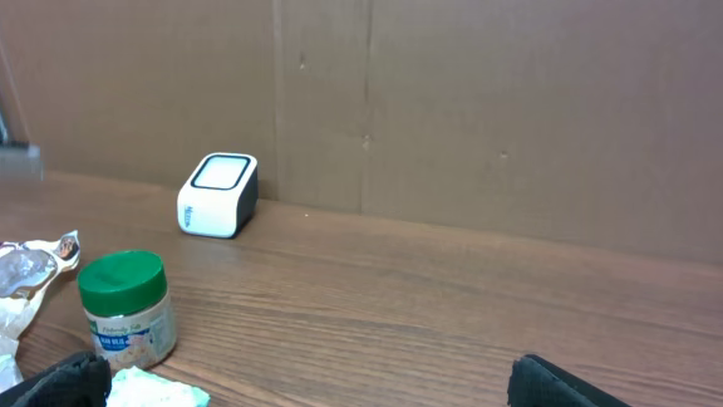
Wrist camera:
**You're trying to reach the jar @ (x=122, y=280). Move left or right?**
left

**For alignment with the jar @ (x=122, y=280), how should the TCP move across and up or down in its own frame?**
left: 155 millimeters / down: 102 millimeters

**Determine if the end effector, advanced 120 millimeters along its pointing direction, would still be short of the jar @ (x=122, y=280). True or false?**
true

